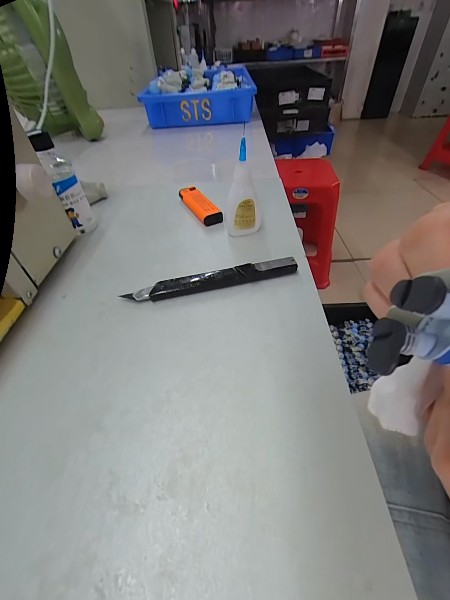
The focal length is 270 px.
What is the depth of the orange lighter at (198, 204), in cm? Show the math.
Edge pixels: (182, 188), (218, 223)
Actual span ≈ 5.8 cm
Span in the image = √((218 - 182)² + (223 - 188)²) = 50 px
Distance from the camera = focal length × actual span / span in the image = 270 × 5.8 / 50 = 31.3 cm
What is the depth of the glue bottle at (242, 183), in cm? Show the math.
Edge pixels: (243, 130), (257, 231)
Actual span ≈ 9.4 cm
Span in the image = √((257 - 243)² + (231 - 130)²) = 102 px
Distance from the camera = focal length × actual span / span in the image = 270 × 9.4 / 102 = 24.9 cm
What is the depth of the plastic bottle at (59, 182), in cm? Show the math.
Edge pixels: (39, 131), (90, 231)
Actual span ≈ 11.3 cm
Span in the image = √((90 - 39)² + (231 - 131)²) = 112 px
Distance from the camera = focal length × actual span / span in the image = 270 × 11.3 / 112 = 27.2 cm
